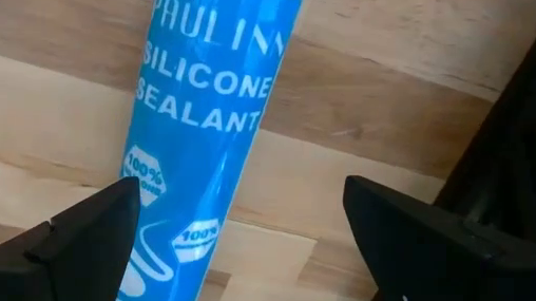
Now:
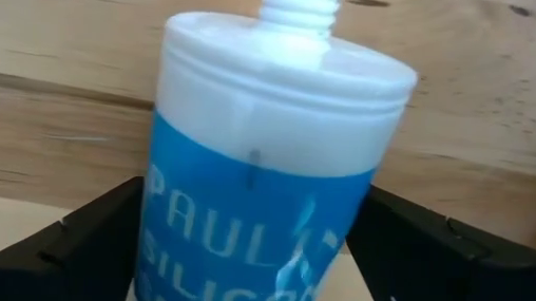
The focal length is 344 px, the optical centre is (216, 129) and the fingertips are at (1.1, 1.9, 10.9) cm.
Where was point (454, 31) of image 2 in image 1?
out of view
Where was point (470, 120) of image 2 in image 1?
[385, 32]
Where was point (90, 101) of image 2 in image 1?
out of view
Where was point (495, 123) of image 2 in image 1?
[401, 35]
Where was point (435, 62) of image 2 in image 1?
out of view
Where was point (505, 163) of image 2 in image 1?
[409, 69]
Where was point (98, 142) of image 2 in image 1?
[123, 23]
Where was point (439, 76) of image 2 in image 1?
out of view
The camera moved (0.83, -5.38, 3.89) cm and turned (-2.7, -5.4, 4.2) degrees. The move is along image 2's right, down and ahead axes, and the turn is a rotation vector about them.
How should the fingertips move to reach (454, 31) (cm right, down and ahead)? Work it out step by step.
Same point in image 1: out of view, so can't triangulate
Estimated depth ≈ 9.3 cm
Right of the camera = (x - centre x) * depth / focal length = (454 - 216) * 9.3 / 344 = 6.4 cm
Down from the camera = (y - centre y) * depth / focal length = (31 - 129) * 9.3 / 344 = -2.6 cm
Offset = (right, down, depth) - fingertips = (6.4, -2.6, 9.3) - (1.1, 1.9, 10.9) = (5.3, -4.5, -1.6) cm
Would closing now pinch that exact spot? no
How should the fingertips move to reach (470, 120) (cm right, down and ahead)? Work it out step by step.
Same point in image 1: (385, 32)
Lens distortion: small
With the camera's turn undone = (385, 32) rotated by (2.7, 5.4, -4.2) degrees = (422, -6)
Disparity in y = -6 - 120 = -126 px
Pixels from centre = -6 - 129 = -135 px
Depth = (focal length * move down - pixels from centre * move ahead) / disparity = (344 * (-5.38) - (-135) * 3.89) / (-126) = (-1850.72 - (-525.15)) / (-126) = -1325.57 / (-126) = 10.5 cm
Right of the camera = (x - centre x) * depth / focal length = (470 - 216) * 10.5 / 344 = 7.8 cm
Down from the camera = (y - centre y) * depth / focal length = (120 - 129) * 10.5 / 344 = -0.3 cm
Offset = (right, down, depth) - fingertips = (7.8, -0.3, 10.5) - (1.1, 1.9, 10.9) = (6.7, -2.2, -0.4) cm
Would closing now pinch that exact spot? no
